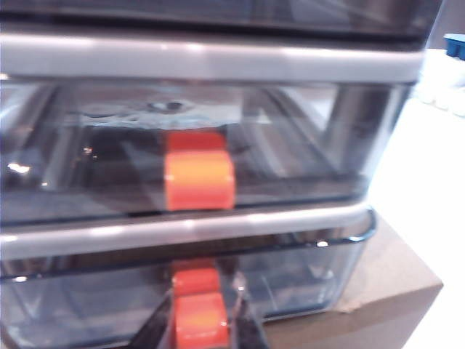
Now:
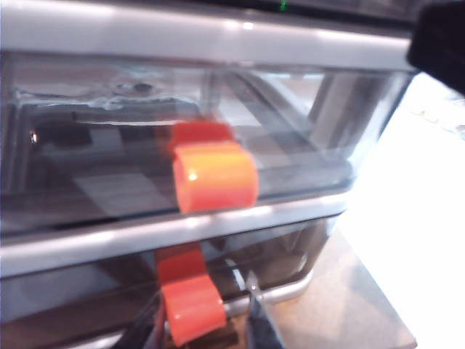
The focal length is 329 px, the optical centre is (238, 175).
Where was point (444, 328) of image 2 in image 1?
out of view
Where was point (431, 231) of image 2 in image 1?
[451, 211]
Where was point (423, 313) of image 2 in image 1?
[449, 283]
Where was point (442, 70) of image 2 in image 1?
moved
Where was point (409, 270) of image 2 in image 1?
[433, 247]
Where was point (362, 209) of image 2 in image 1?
[383, 196]
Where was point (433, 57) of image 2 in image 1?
moved
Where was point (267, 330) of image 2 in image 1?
on the gripper
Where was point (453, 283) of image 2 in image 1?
out of view
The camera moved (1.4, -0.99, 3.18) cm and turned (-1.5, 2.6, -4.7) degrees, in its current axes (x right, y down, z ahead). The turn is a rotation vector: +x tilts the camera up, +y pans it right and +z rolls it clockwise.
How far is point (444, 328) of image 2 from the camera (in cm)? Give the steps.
Match in image 1: out of view, so can't triangulate
Depth by eye ~ 25.3 cm
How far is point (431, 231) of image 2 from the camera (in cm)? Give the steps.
Match in image 1: (451, 211)
Lens distortion: small
Without the rotation = (451, 211) rotated by (1.5, -2.6, 4.7) degrees = (427, 218)
Shift in y = 218 - 231 = -13 px
Pixels from centre = 218 - 175 = 43 px
Depth = (focal length * move down - pixels from centre * move ahead) / shift = (329 * (-0.99) - 43 * 3.18) / (-13) = (-325.71 - 136.74) / (-13) = -462.45 / (-13) = 35.6 cm
